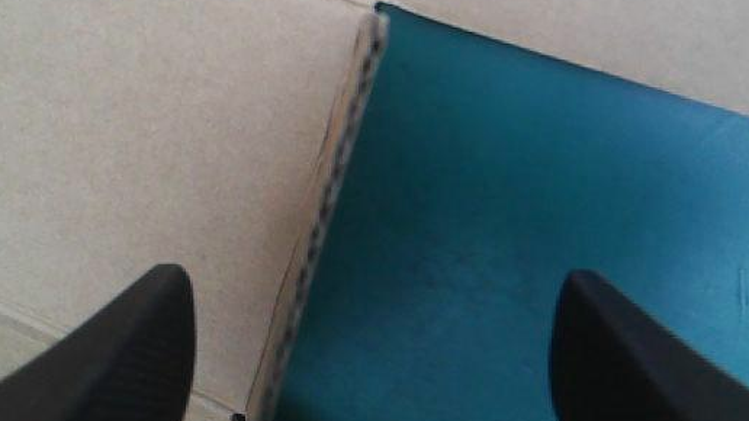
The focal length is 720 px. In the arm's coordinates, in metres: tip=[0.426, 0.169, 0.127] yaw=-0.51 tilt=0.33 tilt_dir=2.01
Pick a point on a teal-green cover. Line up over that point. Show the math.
Teal-green cover: at (511, 192)
Spot straight below the gripper: (418, 245)
Error right in the picture: about 0.020 m
Error up in the picture: about 0.013 m
Picture right, in the arm's axes = (cos(yaw), sin(yaw)) = (cos(-0.51), sin(-0.51)) = (0.873, -0.488)
Picture up, in the arm's axes = (-sin(yaw), cos(yaw)) = (0.488, 0.873)
Move = error right * picture right + error up * picture up = 0.020 * (0.873, -0.488) + 0.013 * (0.488, 0.873) = (0.024, 0.002) m
Goal = tip + move = (0.426, 0.169) + (0.024, 0.002) = (0.450, 0.171) m
Length of the move = sqrt(0.024^2 + 0.002^2) = 0.024 m
Lined up before moving (within 0.02 m)? 0.024 >= 0.02, so no
